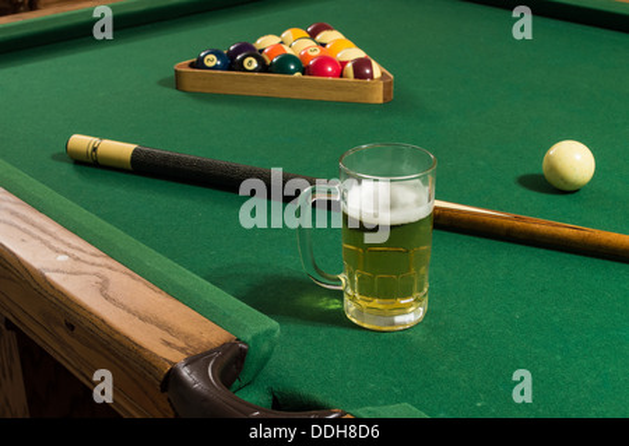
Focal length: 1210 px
Looking at this photo, what's the depth of the wooden ball rack, in centimetres?

about 167 cm

Say which is nearer to the lens: the billiard ball located at <568, 165> or the beer mug.

the beer mug

Would the point at <411, 25> be more than 300 cm from the camera in this shot?

no

Guess how far the point at <621, 270> is from the lens. In centimetres, please.

about 121 cm

How far apart, point to point, are the beer mug located at <378, 234> and the billiard ball located at <568, 165>, in centimetres?

about 34 cm

380 cm — is the point at <215, 72> closer than that to the camera?

yes

How far does the point at <460, 119> lie from the point of view of this shot, in centimetres?

about 157 cm

I'd like to know the distance between the point at <411, 25> and the wooden ball rack located at <284, 84>. In centimetres, please.

about 42 cm

